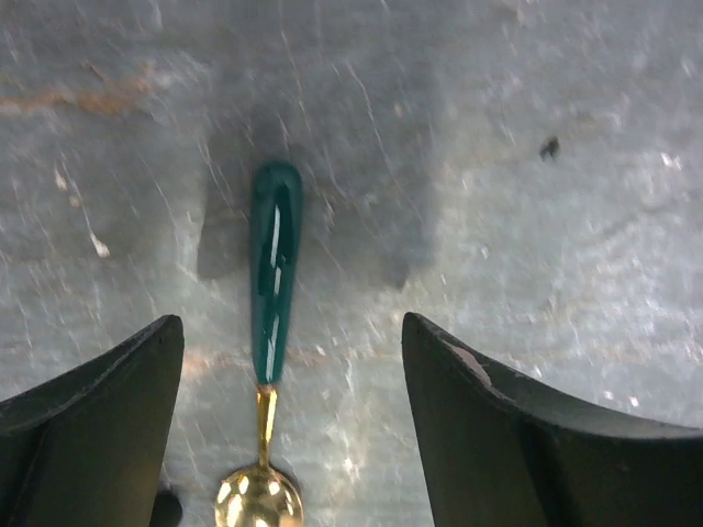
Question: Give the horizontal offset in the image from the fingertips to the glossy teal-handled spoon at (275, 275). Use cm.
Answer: Just about 0.5 cm left.

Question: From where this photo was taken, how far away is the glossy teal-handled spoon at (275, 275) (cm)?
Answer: Close to 15.0 cm.

